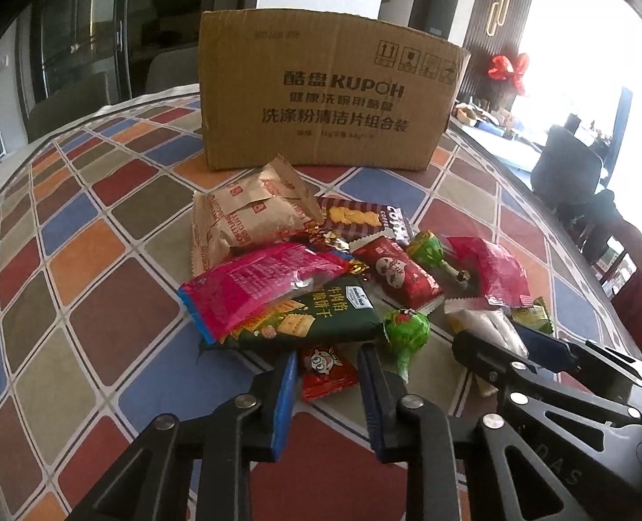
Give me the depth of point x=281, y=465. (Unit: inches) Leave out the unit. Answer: 3.6
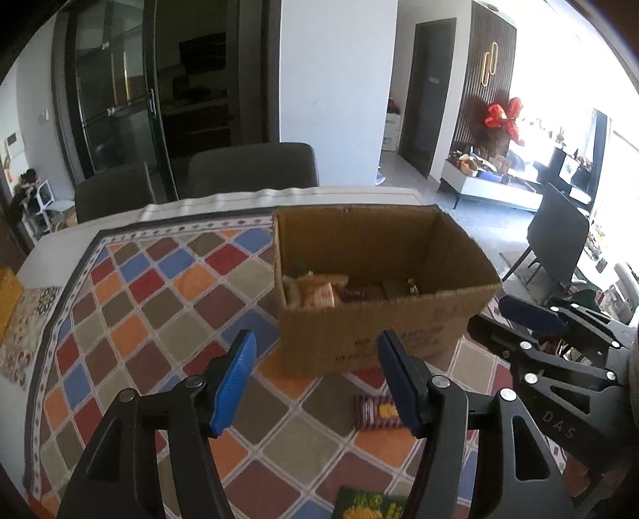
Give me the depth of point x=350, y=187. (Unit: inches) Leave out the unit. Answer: 25.8
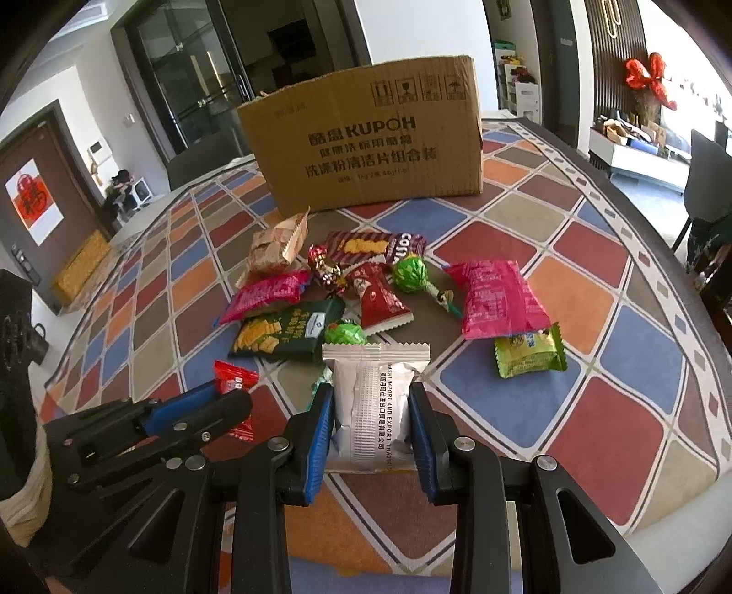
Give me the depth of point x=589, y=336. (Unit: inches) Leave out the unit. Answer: 5.6
